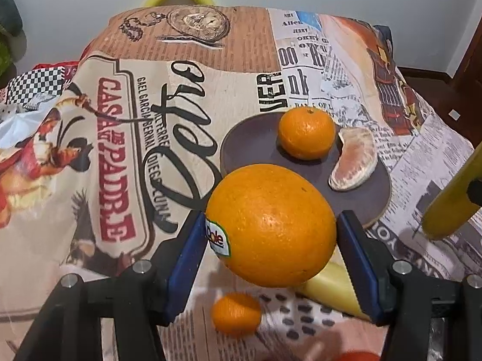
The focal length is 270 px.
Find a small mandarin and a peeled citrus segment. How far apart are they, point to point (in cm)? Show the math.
Small mandarin: pixel (236, 313), depth ≈ 15.8 cm
Peeled citrus segment: pixel (353, 165), depth ≈ 28.8 cm
Gap in the image plane ≈ 15.0 cm
Depth gap = 28.8 − 15.8 = 13.0 cm
Distance = √(gap in the image plane² + depth gap²) = √(15.0² + 13.0²) = 19.8 cm
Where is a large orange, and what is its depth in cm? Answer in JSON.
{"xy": [271, 225], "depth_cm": 9.6}
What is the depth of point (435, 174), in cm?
32.0
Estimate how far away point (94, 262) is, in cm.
17.1
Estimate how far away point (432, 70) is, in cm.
184.7
